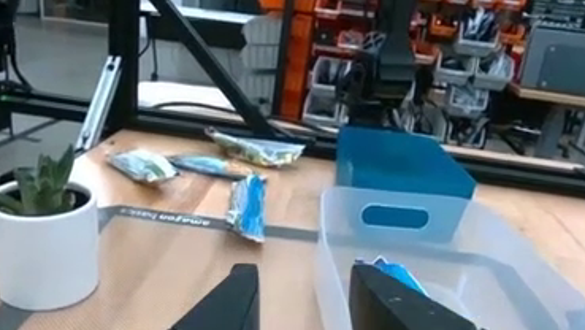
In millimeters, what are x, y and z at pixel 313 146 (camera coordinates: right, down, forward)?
(27, -25, 735)

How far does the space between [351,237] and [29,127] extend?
329.0 centimetres

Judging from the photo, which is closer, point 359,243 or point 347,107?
point 359,243

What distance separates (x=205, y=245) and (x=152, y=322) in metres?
0.124

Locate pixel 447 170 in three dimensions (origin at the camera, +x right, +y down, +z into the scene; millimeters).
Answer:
(172, 7, 590)

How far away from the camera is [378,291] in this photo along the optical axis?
9.1 centimetres

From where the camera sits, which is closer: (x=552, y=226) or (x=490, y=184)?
(x=552, y=226)

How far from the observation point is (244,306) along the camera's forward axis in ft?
0.265

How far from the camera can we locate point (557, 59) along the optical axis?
7.066 feet

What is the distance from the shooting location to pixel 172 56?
3.531 meters

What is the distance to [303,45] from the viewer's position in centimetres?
249.1

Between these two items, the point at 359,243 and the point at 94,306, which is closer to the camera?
the point at 94,306

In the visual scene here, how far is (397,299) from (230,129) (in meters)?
0.680

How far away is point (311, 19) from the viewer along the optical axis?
244.6 centimetres

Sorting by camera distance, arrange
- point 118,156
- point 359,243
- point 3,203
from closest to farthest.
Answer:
point 3,203 < point 359,243 < point 118,156

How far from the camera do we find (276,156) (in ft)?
2.213

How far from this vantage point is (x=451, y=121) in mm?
2393

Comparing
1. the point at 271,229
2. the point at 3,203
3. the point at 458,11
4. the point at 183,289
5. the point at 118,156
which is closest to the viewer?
the point at 3,203

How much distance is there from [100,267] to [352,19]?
2.168 m

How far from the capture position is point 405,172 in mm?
641

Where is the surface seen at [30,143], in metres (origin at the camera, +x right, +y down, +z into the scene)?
(-1.606, -0.132, 3.048)

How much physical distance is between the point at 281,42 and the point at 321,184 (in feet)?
6.443

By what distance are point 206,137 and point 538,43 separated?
1864mm
